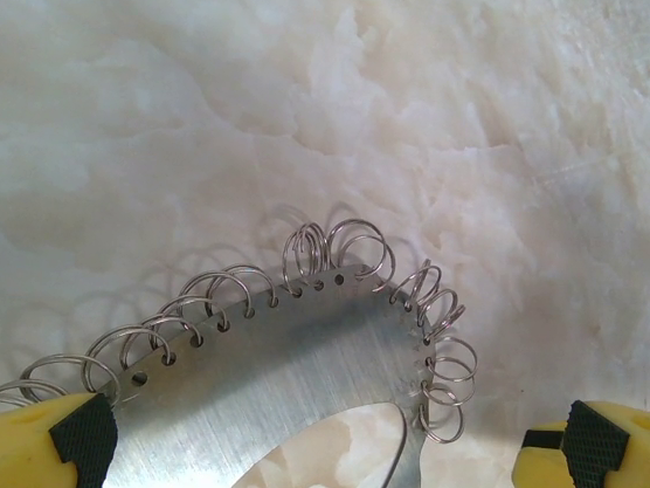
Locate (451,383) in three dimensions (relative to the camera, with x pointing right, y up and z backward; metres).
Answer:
(0.058, -0.064, -0.208)

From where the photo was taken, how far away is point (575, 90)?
0.316m

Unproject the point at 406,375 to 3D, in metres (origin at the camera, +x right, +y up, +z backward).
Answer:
(0.035, -0.056, -0.193)

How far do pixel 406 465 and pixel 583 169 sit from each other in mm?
235

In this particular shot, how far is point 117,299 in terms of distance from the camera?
0.135 metres

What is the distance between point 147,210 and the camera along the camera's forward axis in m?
0.144

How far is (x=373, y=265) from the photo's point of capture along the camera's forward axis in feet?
0.630

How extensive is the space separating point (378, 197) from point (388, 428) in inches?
3.78

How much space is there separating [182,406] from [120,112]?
0.092 metres

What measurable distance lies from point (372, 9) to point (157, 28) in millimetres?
104

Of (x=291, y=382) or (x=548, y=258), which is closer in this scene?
(x=291, y=382)

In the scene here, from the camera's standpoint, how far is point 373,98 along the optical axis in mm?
205

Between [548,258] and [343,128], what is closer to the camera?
[343,128]

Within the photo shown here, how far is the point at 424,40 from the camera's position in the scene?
0.758 feet

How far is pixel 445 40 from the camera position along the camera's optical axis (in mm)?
241

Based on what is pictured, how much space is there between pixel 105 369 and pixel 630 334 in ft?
1.103

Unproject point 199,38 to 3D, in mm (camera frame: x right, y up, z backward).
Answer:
(-44, 72, -162)

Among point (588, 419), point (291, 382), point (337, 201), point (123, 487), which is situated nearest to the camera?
point (588, 419)

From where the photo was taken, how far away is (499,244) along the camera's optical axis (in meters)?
0.243

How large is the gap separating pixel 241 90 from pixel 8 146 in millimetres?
76

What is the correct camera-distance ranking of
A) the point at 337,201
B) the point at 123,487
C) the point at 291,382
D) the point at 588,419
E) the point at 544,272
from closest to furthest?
the point at 588,419
the point at 123,487
the point at 291,382
the point at 337,201
the point at 544,272

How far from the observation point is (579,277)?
285 mm

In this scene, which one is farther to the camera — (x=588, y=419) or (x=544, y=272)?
(x=544, y=272)
